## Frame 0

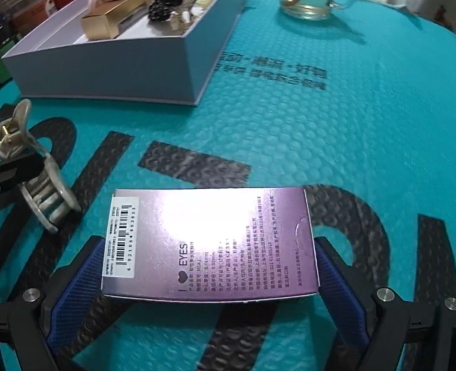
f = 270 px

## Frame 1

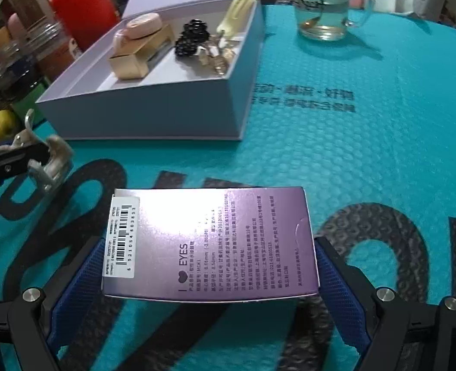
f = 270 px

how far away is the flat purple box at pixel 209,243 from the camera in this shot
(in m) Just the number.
0.106

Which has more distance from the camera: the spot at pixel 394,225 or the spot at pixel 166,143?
spot at pixel 166,143

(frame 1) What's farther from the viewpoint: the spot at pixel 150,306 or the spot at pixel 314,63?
spot at pixel 314,63

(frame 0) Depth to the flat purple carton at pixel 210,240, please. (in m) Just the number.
0.107

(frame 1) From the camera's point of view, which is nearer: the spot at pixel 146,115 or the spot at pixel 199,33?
spot at pixel 146,115

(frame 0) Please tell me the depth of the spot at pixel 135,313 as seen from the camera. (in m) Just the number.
0.118

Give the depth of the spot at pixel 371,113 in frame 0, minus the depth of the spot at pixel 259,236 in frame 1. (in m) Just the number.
0.074

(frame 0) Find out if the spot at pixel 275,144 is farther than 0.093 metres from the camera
yes

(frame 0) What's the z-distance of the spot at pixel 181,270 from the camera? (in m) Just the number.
0.100

